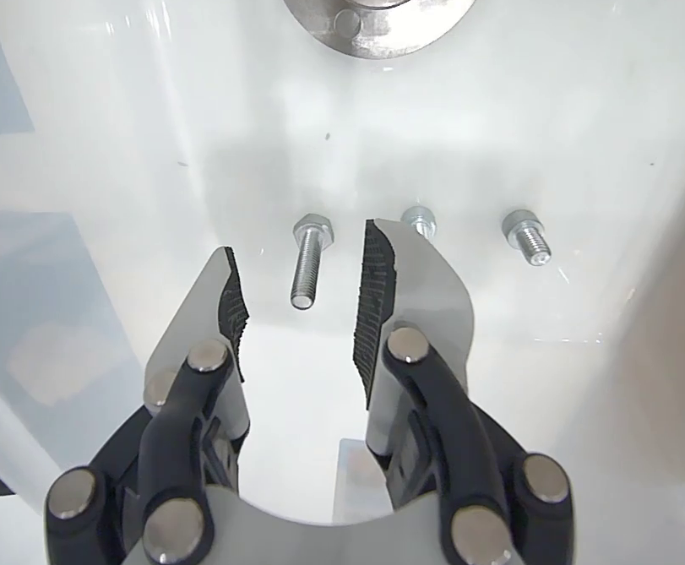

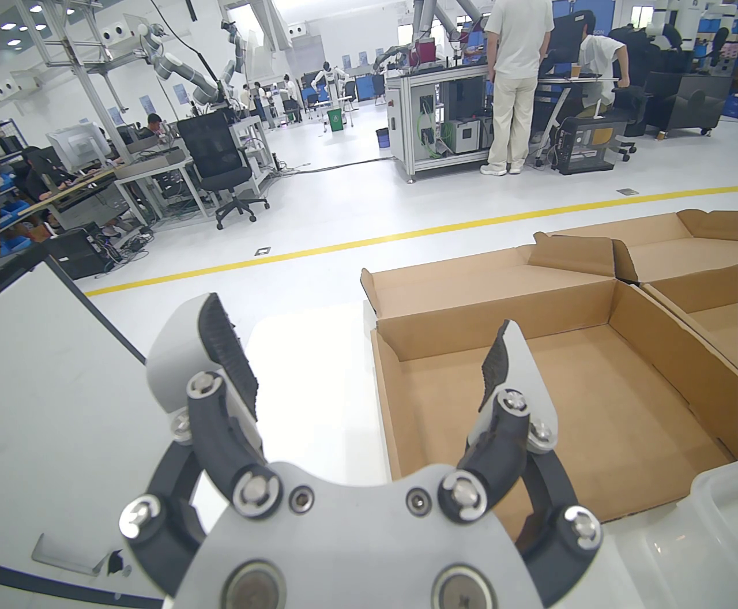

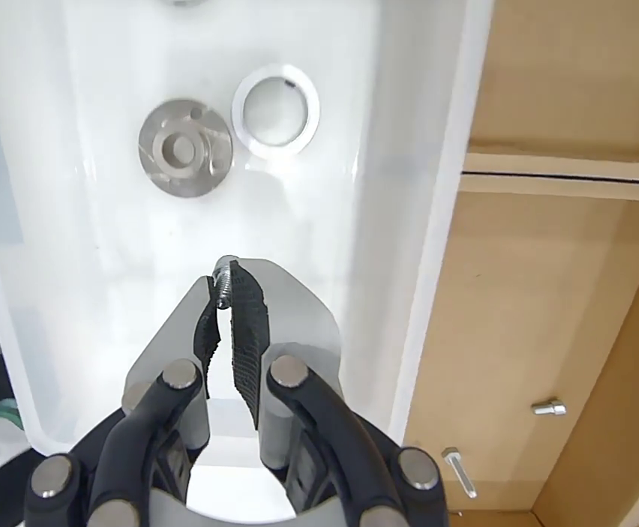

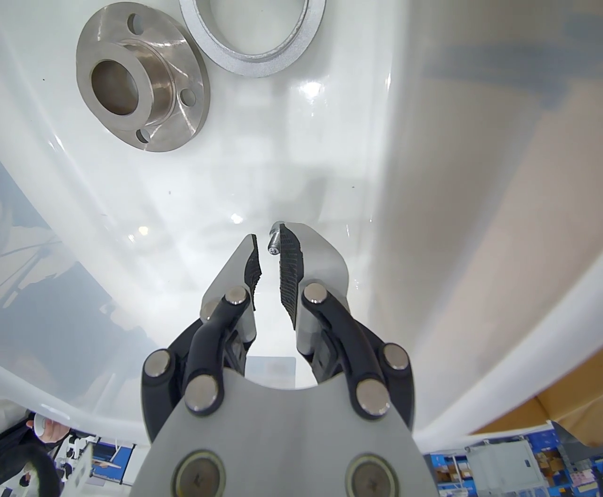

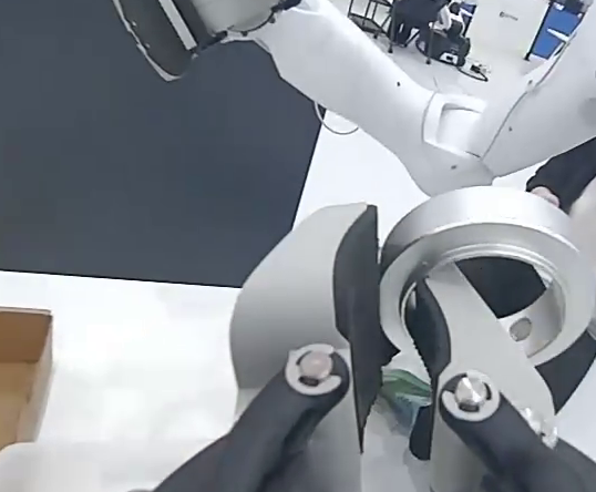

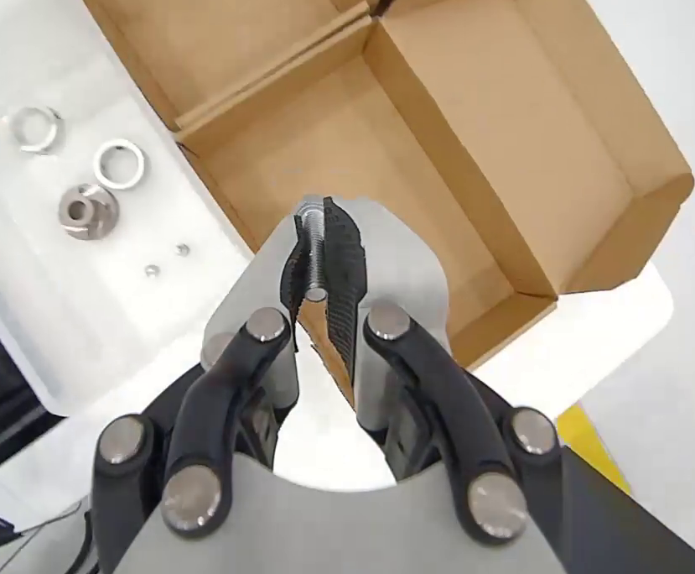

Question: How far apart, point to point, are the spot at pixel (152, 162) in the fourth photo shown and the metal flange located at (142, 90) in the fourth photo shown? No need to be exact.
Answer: Around 50 millimeters.

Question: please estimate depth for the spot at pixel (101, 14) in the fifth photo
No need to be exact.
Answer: Around 1061 millimeters.

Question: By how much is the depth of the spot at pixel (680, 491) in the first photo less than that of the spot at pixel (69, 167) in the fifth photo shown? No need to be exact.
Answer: 1118 millimeters.

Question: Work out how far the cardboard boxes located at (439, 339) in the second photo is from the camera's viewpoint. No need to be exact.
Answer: Around 361 millimeters.

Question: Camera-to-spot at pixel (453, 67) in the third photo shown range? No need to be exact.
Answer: Around 135 millimeters.

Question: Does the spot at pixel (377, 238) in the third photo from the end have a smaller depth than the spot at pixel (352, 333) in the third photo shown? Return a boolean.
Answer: True

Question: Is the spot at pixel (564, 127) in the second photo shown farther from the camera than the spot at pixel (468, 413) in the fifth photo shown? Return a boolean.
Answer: True

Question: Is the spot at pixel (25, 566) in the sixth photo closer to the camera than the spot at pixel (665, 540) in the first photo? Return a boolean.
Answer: False

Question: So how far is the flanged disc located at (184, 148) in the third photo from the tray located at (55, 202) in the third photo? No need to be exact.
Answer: Around 86 millimeters.

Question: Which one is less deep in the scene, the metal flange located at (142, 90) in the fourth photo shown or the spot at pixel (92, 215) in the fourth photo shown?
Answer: The metal flange located at (142, 90) in the fourth photo shown.

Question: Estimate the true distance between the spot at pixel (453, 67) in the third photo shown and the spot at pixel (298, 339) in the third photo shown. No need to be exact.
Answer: Around 109 millimeters.

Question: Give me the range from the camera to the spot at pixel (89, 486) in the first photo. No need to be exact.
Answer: Around 67 millimeters.

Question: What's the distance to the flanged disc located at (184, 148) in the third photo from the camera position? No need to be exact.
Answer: Around 197 millimeters.

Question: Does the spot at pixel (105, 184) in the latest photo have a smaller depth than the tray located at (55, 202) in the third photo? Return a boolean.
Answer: False

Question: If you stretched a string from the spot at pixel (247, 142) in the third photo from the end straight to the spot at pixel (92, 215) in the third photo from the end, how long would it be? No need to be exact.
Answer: Around 118 millimeters.

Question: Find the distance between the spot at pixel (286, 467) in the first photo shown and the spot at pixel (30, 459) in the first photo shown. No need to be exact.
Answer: Around 222 millimeters.

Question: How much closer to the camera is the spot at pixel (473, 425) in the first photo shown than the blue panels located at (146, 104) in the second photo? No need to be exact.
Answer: 3764 millimeters.

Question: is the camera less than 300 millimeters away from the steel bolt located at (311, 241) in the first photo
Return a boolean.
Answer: True

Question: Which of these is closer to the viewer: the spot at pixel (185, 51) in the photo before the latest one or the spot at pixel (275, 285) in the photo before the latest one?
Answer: The spot at pixel (275, 285) in the photo before the latest one.

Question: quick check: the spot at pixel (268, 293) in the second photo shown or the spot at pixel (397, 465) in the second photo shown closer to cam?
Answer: The spot at pixel (397, 465) in the second photo shown.

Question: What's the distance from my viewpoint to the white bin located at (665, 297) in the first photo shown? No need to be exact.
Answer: Around 148 millimeters.

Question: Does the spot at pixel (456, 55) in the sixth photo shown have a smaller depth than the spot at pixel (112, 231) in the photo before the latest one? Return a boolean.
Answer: True

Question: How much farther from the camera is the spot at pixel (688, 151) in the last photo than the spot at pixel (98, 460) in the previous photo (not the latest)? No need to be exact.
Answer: 742 millimeters.

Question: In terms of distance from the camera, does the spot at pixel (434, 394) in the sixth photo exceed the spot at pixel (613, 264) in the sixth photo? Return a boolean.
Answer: False

